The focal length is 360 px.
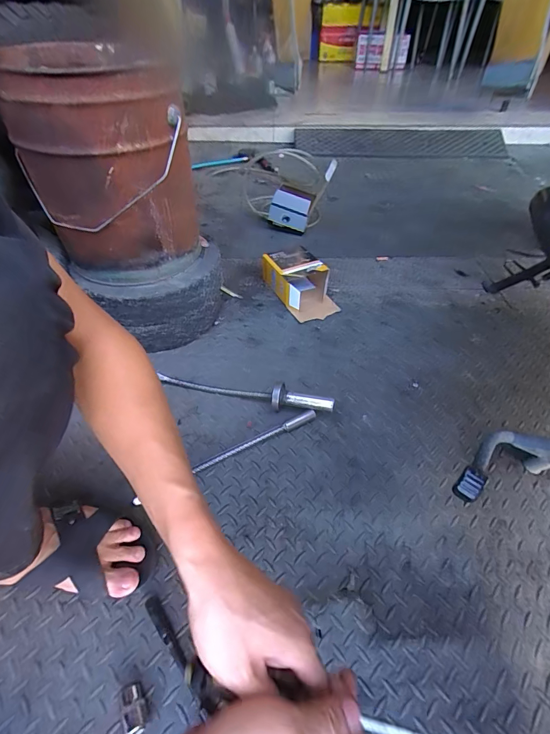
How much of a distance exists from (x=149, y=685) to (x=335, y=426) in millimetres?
456

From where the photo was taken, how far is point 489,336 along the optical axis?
0.800 metres

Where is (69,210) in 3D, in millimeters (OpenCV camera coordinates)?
(-353, -267, 611)

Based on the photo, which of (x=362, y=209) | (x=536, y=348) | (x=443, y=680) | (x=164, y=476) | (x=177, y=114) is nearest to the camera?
(x=164, y=476)

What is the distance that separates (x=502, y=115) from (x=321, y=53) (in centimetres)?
79.8

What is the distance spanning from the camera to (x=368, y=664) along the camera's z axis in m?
0.437

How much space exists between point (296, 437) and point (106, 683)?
0.418 meters

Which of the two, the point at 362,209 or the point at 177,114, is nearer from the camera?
the point at 177,114

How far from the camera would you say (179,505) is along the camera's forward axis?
11.93 inches

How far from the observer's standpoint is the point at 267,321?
88.1 centimetres

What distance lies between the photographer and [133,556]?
0.492m

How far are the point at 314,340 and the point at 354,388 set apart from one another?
159 mm

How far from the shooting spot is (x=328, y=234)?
3.690 feet

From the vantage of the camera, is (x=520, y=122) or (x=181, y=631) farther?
(x=520, y=122)

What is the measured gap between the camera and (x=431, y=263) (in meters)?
0.966

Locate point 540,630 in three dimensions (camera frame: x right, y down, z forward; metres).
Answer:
(0.341, 0.338, 0.459)

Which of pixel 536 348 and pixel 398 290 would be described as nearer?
pixel 536 348

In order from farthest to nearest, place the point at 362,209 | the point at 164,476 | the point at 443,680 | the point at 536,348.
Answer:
the point at 362,209, the point at 536,348, the point at 443,680, the point at 164,476

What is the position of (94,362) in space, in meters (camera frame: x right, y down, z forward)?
(-0.172, -0.004, 0.341)

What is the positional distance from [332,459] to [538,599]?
1.086 ft

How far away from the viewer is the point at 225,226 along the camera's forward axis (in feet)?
3.657

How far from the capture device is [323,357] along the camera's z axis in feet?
2.618

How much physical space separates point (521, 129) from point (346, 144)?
562 mm
